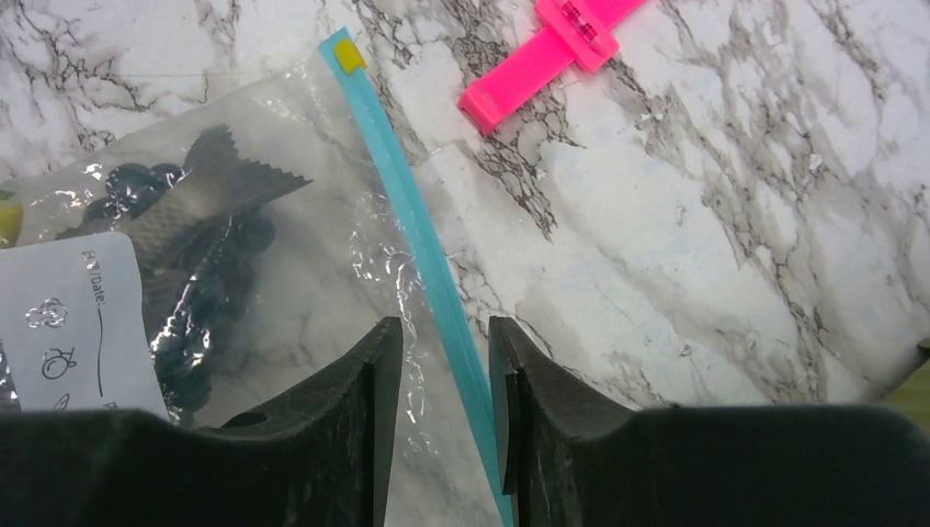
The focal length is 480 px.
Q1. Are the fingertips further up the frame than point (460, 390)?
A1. Yes

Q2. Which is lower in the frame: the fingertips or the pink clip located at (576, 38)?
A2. The fingertips

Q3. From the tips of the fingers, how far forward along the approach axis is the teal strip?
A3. 7 cm

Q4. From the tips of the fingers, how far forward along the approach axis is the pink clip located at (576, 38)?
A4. 18 cm

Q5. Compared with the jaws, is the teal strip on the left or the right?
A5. Left

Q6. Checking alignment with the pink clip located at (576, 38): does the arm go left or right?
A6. Right

